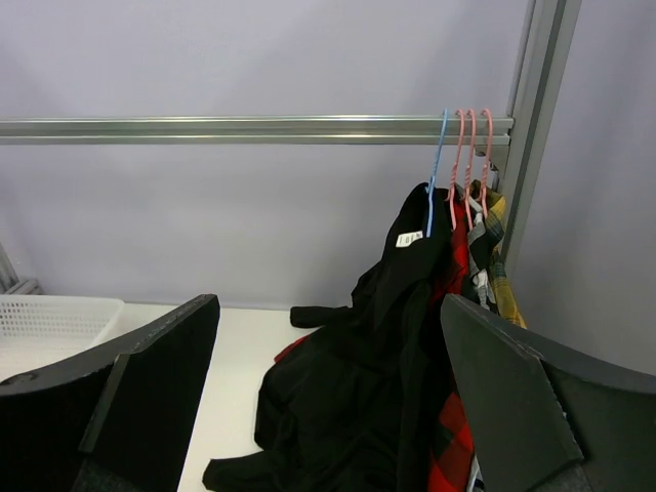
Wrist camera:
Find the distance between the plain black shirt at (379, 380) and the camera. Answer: About 66.3 centimetres from the camera.
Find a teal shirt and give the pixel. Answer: I can't spot any teal shirt.
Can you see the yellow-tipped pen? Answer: no
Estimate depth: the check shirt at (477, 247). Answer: About 42.6 centimetres from the camera.
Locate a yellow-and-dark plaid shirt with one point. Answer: (495, 258)
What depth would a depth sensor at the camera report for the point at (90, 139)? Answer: The depth is 50.5 centimetres.
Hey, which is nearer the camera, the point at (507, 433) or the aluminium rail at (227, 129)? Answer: The point at (507, 433) is closest.
